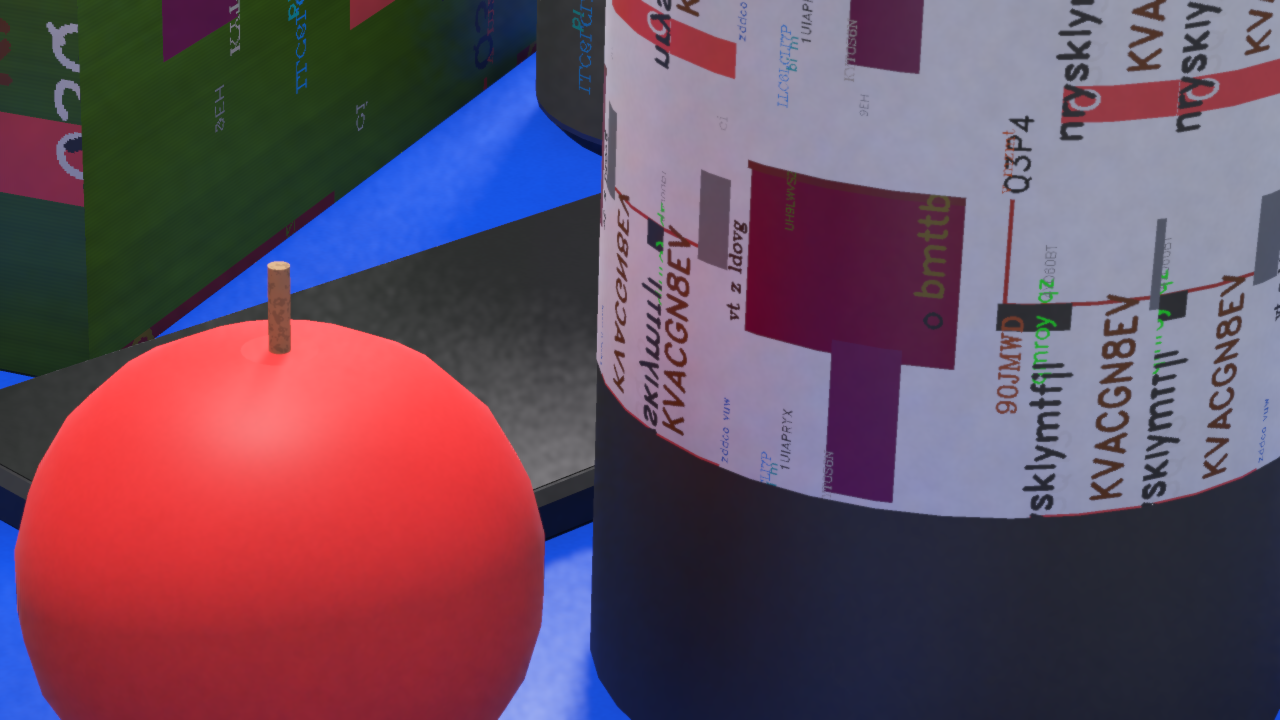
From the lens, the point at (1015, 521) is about 41.0cm away.
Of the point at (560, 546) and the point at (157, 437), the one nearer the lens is the point at (157, 437).
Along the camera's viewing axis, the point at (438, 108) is 63.3cm out.
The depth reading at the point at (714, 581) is 42.6cm.
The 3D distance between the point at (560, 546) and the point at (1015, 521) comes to 9.5cm.
